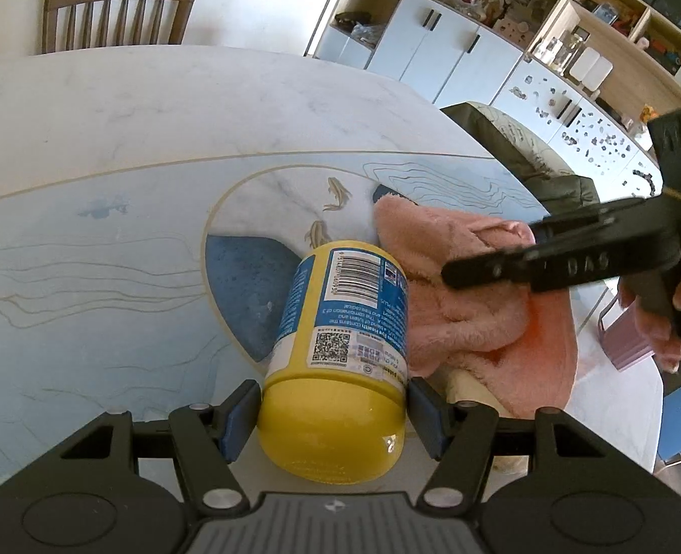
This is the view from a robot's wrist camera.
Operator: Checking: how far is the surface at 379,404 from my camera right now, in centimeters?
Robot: About 12.5 centimetres.
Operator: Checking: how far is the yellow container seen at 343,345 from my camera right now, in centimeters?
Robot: About 13.9 centimetres.
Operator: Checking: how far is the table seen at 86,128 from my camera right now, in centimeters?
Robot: About 25.9 centimetres.
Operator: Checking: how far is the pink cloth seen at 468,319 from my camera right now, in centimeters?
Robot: About 19.5 centimetres.
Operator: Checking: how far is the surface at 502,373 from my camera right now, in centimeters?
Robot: About 18.4 centimetres.
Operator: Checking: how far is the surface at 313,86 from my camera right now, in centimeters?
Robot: About 48.8 centimetres.
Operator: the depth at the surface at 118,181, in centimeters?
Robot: About 23.7 centimetres.
